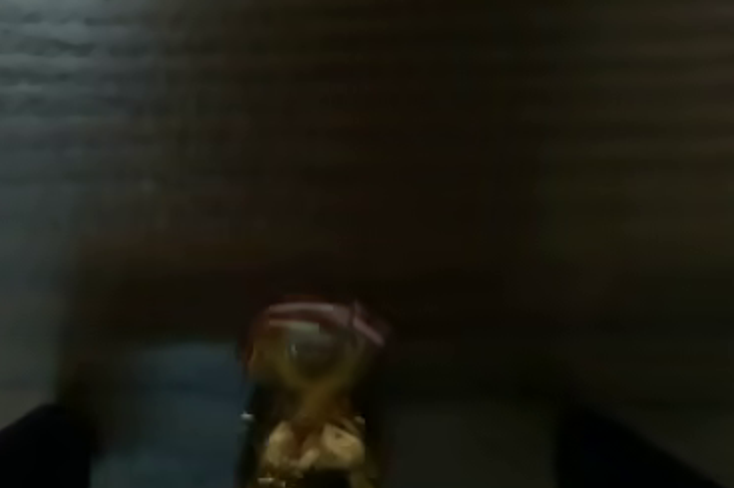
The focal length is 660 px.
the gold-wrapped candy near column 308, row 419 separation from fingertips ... 0.5 inches
